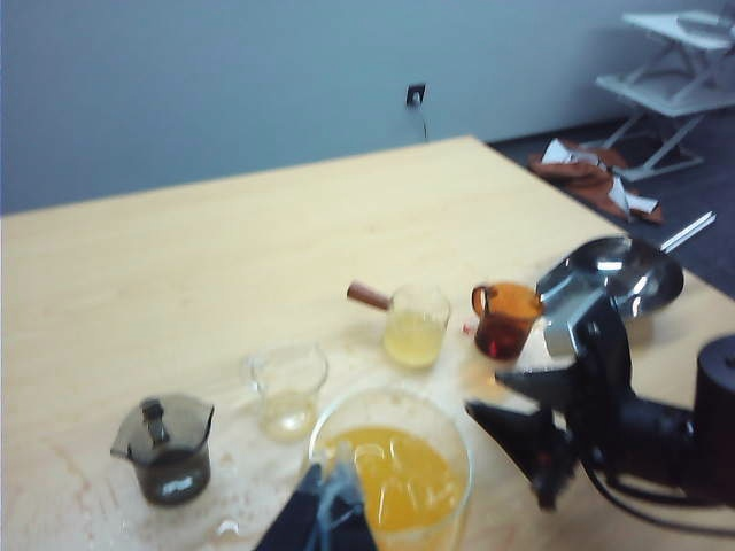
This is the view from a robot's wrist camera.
Question: The arm must reach the amber cup, starting from the brown stub handle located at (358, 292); which direction across the image is that, left or right?
Answer: Right.

Question: If the image were flipped left-to-right, on which side of the brown stub handle would the amber cup be, right or left?
Answer: Left.

